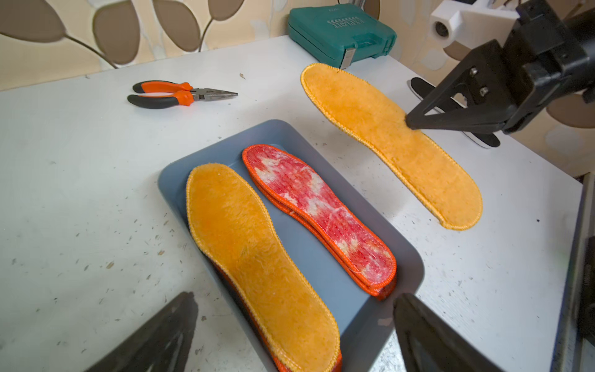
What's the red-speckled insole at pixel (286, 179)'s width?
Approx. 0.053 meters.
Given the yellow insole at pixel (354, 105) and the red-speckled insole at pixel (286, 179), return the one closer to the camera.
The yellow insole.
How much does the red-speckled insole at pixel (286, 179) measure along its longest side?
Approx. 0.245 meters.
